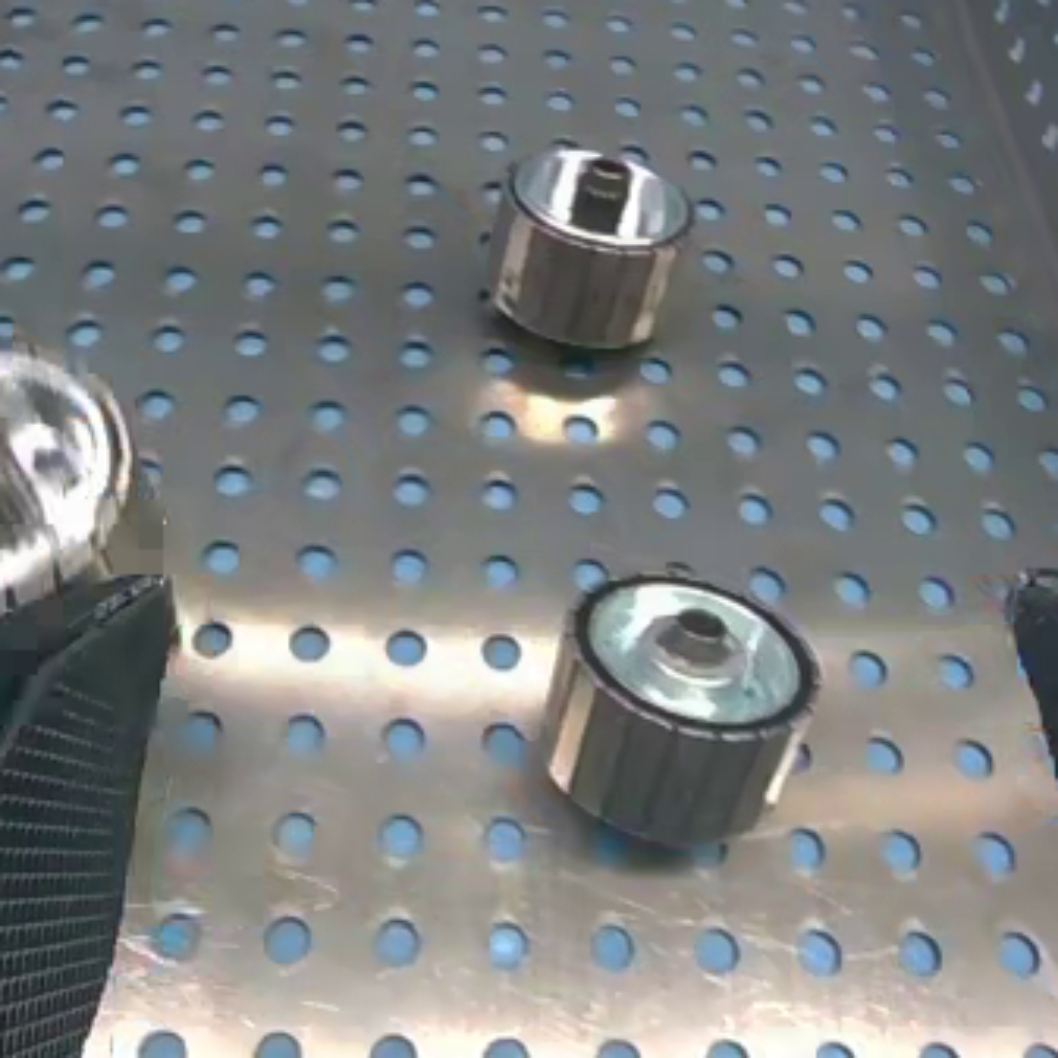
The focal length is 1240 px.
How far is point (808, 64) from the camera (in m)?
0.323
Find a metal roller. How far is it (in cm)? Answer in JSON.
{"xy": [585, 237], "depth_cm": 23.6}
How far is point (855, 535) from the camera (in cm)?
23.9
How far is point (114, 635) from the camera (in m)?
0.090
